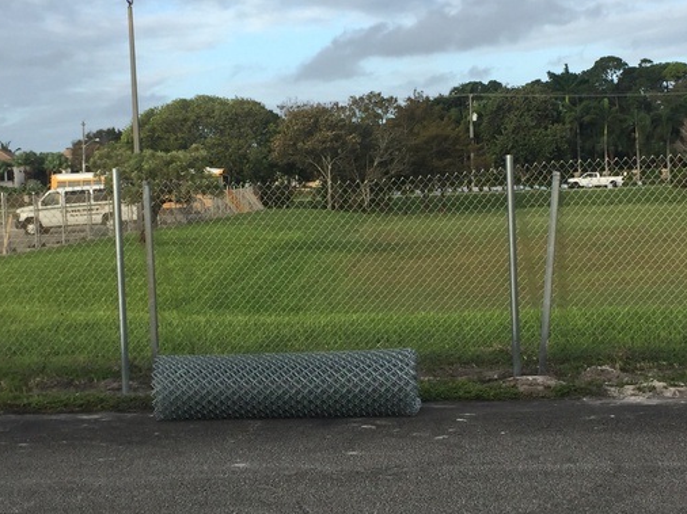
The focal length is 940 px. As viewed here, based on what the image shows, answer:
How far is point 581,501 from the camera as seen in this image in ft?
15.4

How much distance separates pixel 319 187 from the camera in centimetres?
1097

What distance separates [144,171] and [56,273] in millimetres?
11278

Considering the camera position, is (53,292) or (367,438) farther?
(53,292)

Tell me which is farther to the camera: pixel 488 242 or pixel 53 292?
pixel 53 292

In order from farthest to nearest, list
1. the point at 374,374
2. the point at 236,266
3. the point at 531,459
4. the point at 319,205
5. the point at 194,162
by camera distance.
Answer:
1. the point at 194,162
2. the point at 236,266
3. the point at 319,205
4. the point at 374,374
5. the point at 531,459

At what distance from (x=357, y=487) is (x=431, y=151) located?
4199cm

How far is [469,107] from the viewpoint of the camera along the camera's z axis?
74.0m

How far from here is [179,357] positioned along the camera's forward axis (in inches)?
276

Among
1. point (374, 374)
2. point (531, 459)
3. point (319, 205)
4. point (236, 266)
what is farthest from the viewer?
point (236, 266)

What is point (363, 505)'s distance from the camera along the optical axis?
4.76 meters

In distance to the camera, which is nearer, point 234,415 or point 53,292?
point 234,415

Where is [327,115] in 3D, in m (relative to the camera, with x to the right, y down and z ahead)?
(-0.69, -6.28, 41.91)

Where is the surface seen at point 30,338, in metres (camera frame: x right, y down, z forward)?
(-3.12, 0.81, 9.47)

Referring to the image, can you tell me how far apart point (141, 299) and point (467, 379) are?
20.4ft

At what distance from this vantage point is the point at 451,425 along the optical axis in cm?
629

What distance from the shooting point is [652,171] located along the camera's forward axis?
961 cm

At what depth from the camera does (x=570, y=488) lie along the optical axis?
4.87 m

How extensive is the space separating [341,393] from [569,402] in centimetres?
174

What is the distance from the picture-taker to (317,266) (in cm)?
1137

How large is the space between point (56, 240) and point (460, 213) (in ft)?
57.2

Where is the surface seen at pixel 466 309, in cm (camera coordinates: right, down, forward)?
(125, 54, 951)

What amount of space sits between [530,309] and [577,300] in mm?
1142
